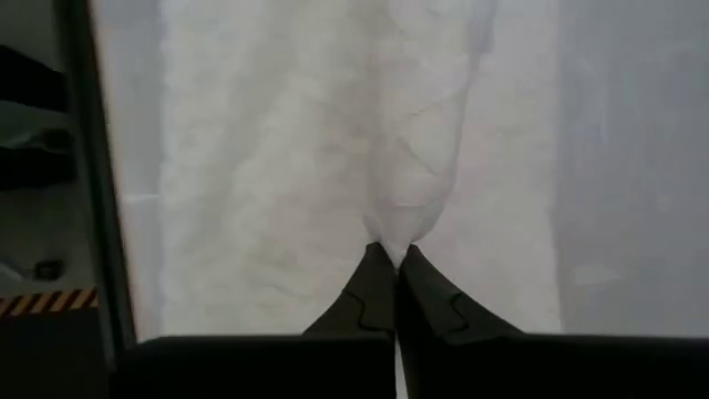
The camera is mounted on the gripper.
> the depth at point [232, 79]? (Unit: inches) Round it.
approx. 7 in
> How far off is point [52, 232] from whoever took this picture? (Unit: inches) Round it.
approx. 37 in
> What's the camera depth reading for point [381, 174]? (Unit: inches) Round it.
approx. 7 in
